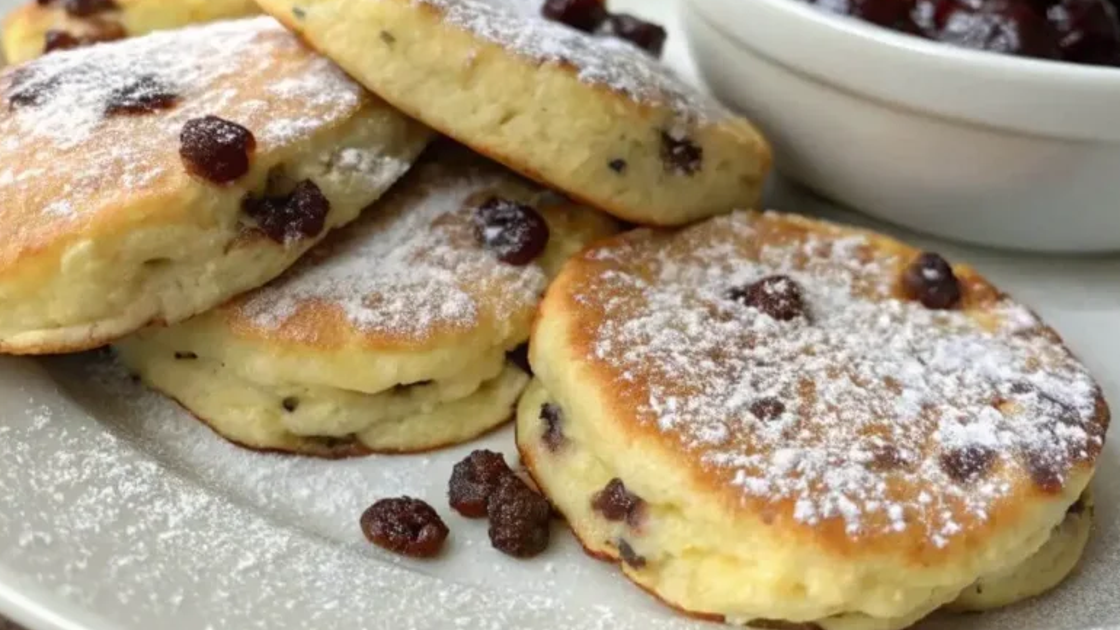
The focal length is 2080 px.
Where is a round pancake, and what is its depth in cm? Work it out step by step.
Pixel: (799, 424)
Opposite edges: (536, 379), (1090, 472)
Size in pixels = √((1090 − 536)² + (472 − 379)²) = 562 px
Actual size ≈ 7.2 cm
Depth = focal length × actual size / size in pixels = 2080 × 7.2 / 562 = 26.6 cm
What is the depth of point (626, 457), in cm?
25.9
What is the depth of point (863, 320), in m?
0.285
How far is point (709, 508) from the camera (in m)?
0.251
